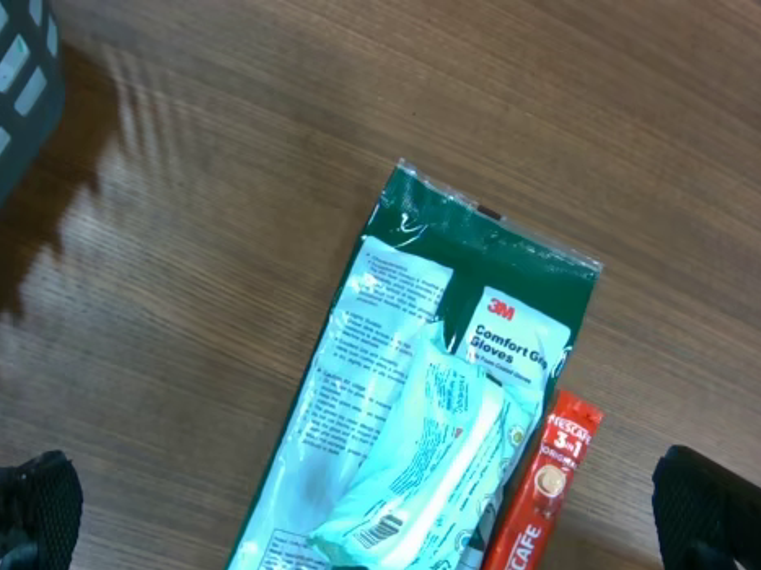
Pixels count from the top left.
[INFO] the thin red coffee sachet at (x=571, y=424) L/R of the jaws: right
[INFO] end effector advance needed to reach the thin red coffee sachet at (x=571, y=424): 0.170 m
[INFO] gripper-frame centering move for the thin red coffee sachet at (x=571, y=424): 0.111 m to the right and 0.128 m down
